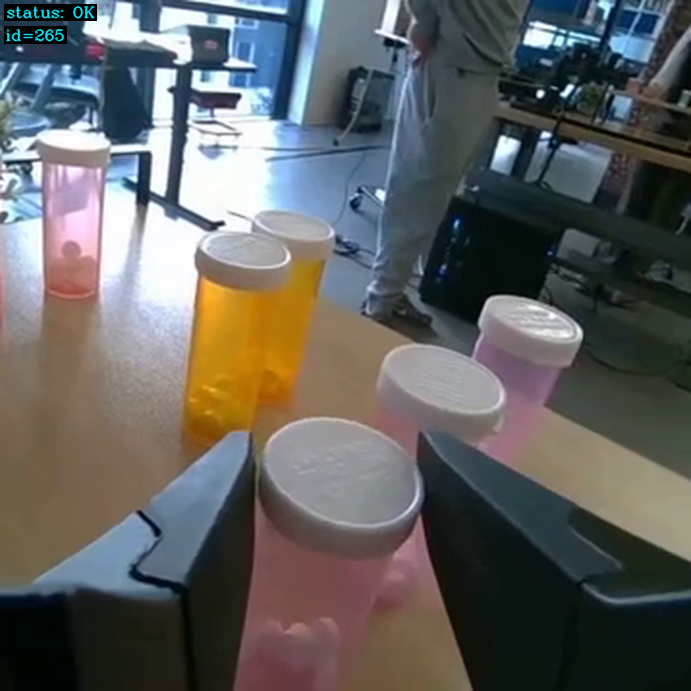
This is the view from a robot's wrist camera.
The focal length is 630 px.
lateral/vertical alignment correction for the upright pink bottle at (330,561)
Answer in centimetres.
left 0.4 cm; down 0.8 cm
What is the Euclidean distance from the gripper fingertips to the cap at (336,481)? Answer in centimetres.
1.2 cm
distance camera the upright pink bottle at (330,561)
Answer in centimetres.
9.5 cm
